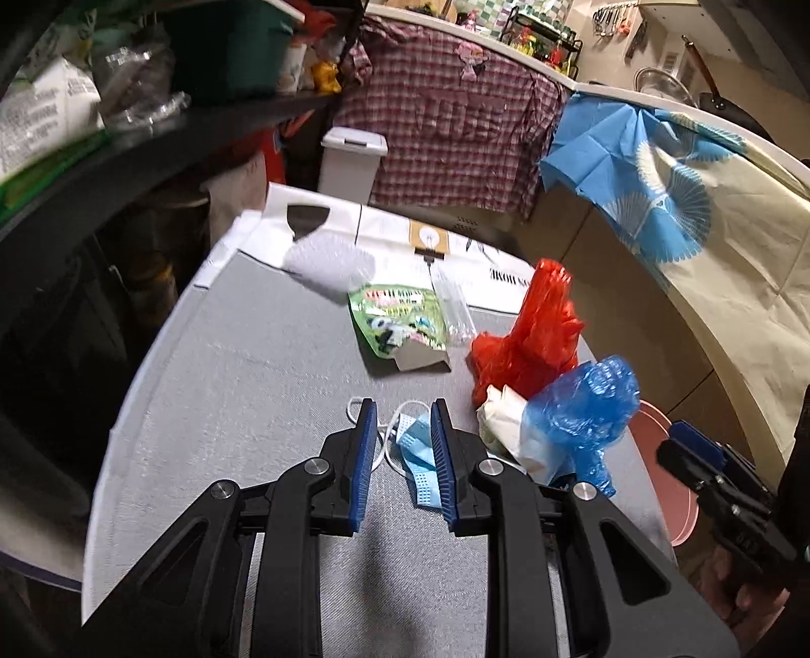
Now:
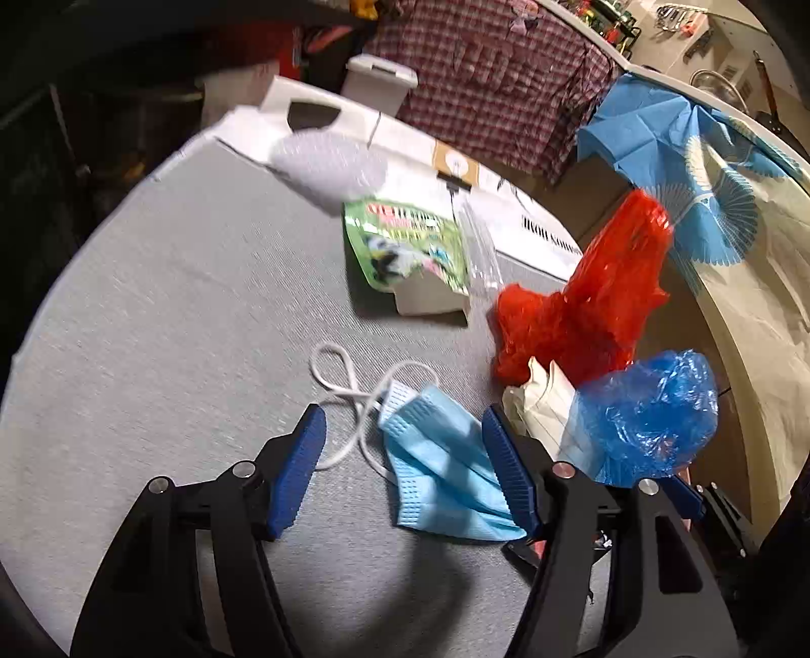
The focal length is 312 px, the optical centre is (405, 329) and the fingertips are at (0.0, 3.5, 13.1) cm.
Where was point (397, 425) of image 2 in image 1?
[407, 440]
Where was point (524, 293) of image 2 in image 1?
[489, 338]
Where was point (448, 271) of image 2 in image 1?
[429, 336]
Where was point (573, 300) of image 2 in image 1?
[518, 340]
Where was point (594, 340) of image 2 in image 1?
[539, 364]
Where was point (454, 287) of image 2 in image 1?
[434, 346]
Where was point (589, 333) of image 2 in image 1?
[533, 360]
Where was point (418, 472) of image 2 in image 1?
[426, 469]
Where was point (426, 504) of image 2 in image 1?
[434, 489]
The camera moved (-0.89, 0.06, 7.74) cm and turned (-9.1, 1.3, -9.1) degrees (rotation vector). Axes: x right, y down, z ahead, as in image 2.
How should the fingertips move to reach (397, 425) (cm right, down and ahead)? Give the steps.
Match in image 1: (407, 440)
Lens distortion: too large to triangulate
Estimated depth ≈ 11.9 cm
Right of the camera = (x - centre x) * depth / focal length = (397 - 405) * 11.9 / 312 = -0.3 cm
Down from the camera = (y - centre y) * depth / focal length = (425 - 329) * 11.9 / 312 = 3.7 cm
Offset = (right, down, depth) - fingertips = (-0.3, 3.7, 11.9) - (0.0, 3.5, 13.1) = (-0.3, 0.2, -1.2) cm
Between the fingers? yes
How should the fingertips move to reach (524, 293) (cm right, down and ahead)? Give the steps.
Match in image 1: (489, 338)
Lens distortion: too large to triangulate
Estimated depth ≈ 19.8 cm
Right of the camera ≈ 7.9 cm
Down from the camera ≈ -2.5 cm
Offset = (right, down, depth) - fingertips = (7.9, -2.5, 19.8) - (0.0, 3.5, 13.1) = (7.9, -6.0, 6.7) cm
Between the fingers? no
